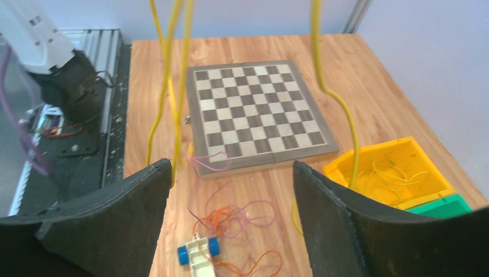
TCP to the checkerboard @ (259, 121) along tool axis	281 millimeters
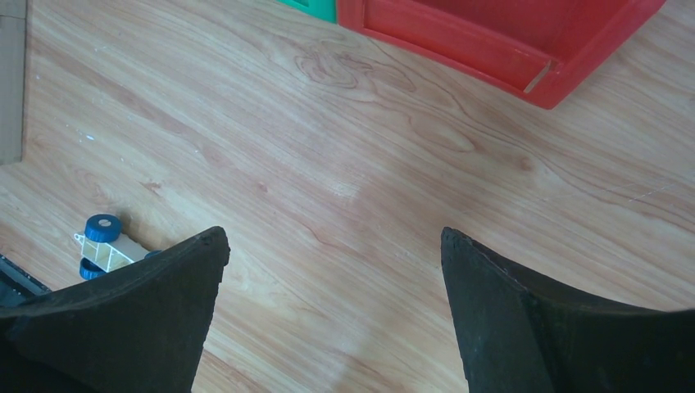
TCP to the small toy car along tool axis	80 millimeters
